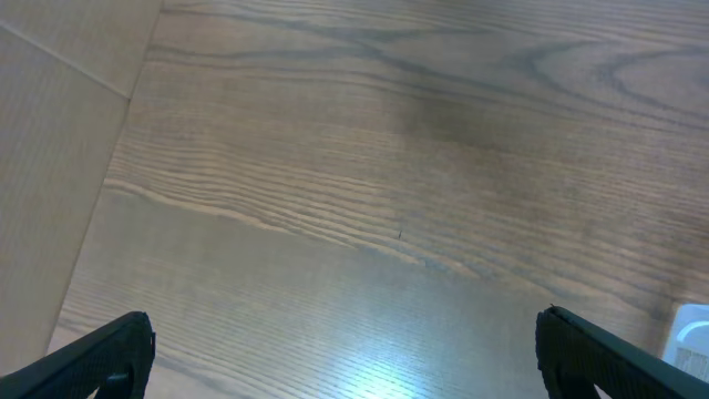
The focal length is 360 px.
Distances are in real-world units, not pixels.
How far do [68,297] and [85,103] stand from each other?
26.1cm

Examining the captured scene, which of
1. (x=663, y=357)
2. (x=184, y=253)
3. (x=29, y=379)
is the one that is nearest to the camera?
(x=29, y=379)

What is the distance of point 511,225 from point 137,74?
1.812ft

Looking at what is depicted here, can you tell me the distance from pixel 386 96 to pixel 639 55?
284 millimetres

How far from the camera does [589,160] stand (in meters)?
0.385

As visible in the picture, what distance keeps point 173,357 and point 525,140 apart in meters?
0.490

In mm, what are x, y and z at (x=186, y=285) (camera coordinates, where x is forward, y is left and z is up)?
(450, 215, -107)

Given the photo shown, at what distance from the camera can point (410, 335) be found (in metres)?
0.388

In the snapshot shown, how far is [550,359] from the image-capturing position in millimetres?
89

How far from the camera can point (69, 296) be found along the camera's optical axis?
0.482 m

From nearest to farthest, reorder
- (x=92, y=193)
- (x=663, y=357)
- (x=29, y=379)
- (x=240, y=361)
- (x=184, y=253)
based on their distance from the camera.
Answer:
(x=29, y=379) < (x=663, y=357) < (x=240, y=361) < (x=184, y=253) < (x=92, y=193)

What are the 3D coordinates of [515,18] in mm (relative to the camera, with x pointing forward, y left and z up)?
(430, -191, 219)

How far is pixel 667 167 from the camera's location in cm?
36.9

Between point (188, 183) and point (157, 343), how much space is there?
8.03 inches

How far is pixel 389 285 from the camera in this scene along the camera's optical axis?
1.319ft

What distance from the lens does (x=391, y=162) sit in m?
0.428

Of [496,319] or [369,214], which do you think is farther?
[369,214]

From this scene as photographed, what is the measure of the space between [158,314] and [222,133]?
0.245 meters

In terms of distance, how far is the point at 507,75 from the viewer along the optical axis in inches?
16.51

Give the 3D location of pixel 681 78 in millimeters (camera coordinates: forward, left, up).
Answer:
(381, -347, 131)

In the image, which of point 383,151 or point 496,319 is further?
point 383,151

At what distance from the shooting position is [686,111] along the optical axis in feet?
1.229

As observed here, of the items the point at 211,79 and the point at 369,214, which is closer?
the point at 369,214
